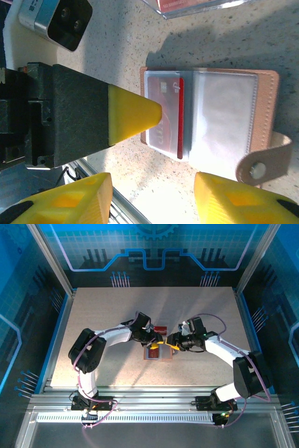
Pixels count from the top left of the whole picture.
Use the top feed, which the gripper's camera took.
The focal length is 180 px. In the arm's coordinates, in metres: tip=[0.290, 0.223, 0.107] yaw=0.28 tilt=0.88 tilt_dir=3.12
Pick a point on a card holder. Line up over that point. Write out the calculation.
Card holder: pixel (219, 117)
Going straight down, the gripper lands at: (233, 140)
Error right in the image ≈ -0.014 m
Error up in the image ≈ 0.017 m
Image right, in the arm's axes = (cos(yaw), sin(yaw)) = (cos(0.28), sin(0.28)) = (0.961, 0.276)
Image up, in the arm's axes = (-sin(yaw), cos(yaw)) = (-0.276, 0.961)
Move = error right * image right + error up * image up = -0.014 * (0.961, 0.276) + 0.017 * (-0.276, 0.961) = (-0.018, 0.012) m
New position = tip + move = (0.290, 0.223) + (-0.018, 0.012) = (0.272, 0.235) m
Distance to move = sqrt((-0.018)^2 + 0.012^2) = 0.022 m
Already lined up (within 0.02 m)? 0.022 >= 0.02, so no
